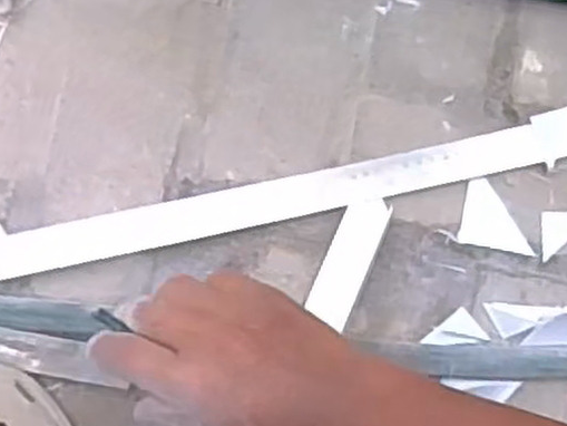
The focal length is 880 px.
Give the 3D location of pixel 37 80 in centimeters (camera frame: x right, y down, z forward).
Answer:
(-17.4, -9.4, 64.4)

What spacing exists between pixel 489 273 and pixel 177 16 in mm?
296

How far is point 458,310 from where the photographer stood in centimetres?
63.4

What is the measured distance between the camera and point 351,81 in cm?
64.5

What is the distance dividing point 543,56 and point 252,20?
219 mm

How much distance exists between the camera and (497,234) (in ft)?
2.09

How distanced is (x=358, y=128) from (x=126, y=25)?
0.604ft

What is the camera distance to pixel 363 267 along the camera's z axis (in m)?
0.63

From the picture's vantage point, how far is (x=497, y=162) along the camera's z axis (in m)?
0.64

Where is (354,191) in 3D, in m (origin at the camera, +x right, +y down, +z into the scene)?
(0.052, -0.016, 0.635)

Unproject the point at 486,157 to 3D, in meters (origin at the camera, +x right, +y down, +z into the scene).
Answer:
(0.149, -0.040, 0.639)

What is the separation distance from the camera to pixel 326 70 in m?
0.65

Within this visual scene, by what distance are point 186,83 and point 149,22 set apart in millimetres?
50

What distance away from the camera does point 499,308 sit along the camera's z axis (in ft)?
2.07

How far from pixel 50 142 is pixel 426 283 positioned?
0.946 feet

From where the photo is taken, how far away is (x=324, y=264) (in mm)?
628

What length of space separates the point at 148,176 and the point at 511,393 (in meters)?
0.30

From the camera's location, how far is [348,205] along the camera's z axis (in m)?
0.63
